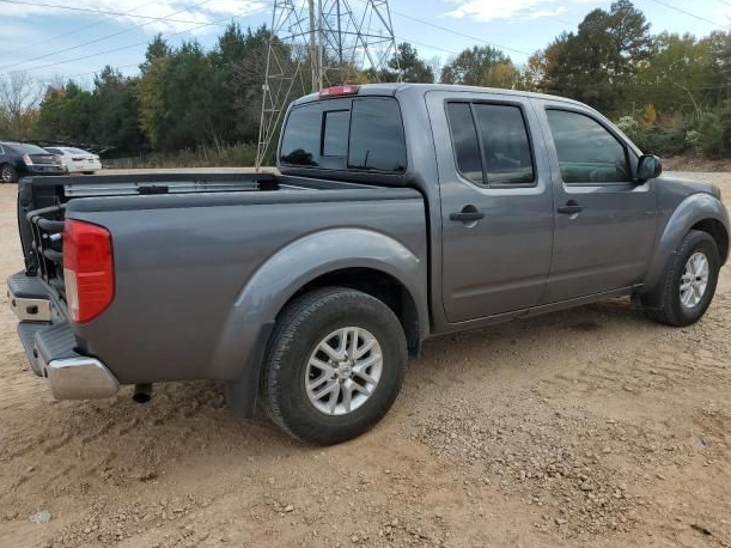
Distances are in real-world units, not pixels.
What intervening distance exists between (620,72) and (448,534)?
54288mm

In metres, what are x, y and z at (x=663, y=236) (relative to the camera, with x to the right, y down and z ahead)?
(2.29, -0.29, 4.71)

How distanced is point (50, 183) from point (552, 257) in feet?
10.7

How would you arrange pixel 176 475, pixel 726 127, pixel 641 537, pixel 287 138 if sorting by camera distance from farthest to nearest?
pixel 726 127, pixel 287 138, pixel 176 475, pixel 641 537

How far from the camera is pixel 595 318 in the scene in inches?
210

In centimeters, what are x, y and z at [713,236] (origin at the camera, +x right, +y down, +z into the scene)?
(304, -33, 535)

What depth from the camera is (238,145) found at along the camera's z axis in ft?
167

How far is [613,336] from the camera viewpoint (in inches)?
192

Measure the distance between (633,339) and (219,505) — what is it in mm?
3477

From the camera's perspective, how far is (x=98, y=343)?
2.60m

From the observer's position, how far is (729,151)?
23.6 metres

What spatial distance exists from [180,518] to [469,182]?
2.33 meters

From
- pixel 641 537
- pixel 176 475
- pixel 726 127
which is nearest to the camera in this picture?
pixel 641 537

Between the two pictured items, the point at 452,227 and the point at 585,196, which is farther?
the point at 585,196

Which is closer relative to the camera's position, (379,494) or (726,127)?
(379,494)

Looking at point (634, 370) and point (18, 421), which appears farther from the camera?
point (634, 370)

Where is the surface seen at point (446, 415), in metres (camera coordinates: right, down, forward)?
(0.47, 0.83, 3.58)

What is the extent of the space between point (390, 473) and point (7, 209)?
14.5 m

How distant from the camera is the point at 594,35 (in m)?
48.9

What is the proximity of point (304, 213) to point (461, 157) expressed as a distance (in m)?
1.15

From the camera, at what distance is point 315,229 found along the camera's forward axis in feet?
9.87

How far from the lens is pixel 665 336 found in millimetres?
4848

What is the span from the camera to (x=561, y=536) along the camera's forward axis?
2.51m
